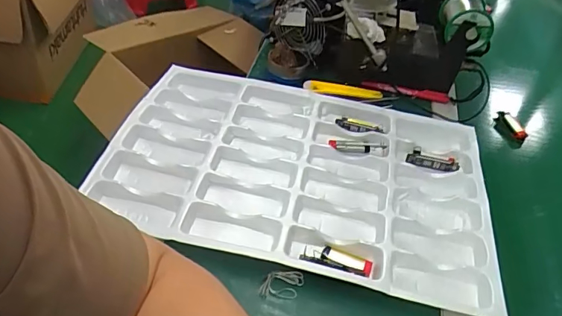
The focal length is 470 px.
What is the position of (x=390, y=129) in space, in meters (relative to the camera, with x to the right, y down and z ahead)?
(0.154, -0.040, 0.666)

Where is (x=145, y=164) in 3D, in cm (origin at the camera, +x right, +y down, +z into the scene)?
(-16.6, 0.8, 57.6)

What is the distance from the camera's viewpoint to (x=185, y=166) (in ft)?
1.86

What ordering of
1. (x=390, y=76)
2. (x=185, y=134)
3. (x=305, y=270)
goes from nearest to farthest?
(x=305, y=270)
(x=185, y=134)
(x=390, y=76)

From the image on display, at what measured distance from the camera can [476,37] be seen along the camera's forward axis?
2.376ft

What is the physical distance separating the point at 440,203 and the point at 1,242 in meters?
0.48

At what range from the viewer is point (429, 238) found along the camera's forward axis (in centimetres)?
54.1

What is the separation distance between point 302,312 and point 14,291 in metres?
0.28

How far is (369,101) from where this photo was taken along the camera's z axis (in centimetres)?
73.8

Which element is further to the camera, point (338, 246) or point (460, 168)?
point (460, 168)

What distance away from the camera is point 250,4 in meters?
1.79

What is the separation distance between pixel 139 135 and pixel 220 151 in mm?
110

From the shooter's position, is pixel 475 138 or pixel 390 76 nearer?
pixel 475 138

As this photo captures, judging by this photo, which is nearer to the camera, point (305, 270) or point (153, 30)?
point (305, 270)

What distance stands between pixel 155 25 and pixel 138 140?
1.23m

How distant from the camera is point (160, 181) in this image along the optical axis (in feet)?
1.85

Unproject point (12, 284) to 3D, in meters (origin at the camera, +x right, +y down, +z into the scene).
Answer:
(-0.143, 0.067, 0.247)

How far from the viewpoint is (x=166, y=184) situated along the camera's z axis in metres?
0.56

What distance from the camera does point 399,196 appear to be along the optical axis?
581 mm

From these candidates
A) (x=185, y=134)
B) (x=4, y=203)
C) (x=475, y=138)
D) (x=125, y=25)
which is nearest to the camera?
(x=4, y=203)

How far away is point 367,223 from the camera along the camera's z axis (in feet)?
1.81

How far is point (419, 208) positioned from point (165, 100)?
379 mm

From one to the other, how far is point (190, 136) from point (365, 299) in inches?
12.02
